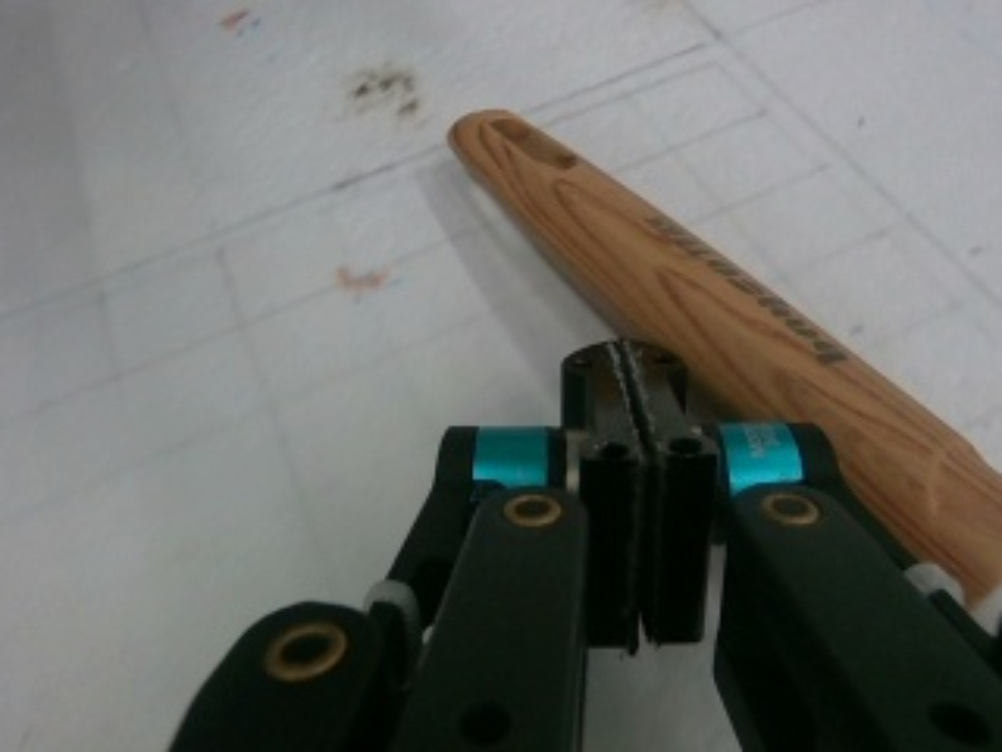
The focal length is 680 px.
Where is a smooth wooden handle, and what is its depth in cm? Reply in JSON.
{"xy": [665, 289], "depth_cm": 9.4}
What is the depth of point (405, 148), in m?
0.149
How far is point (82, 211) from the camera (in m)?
0.145
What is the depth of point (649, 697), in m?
0.094
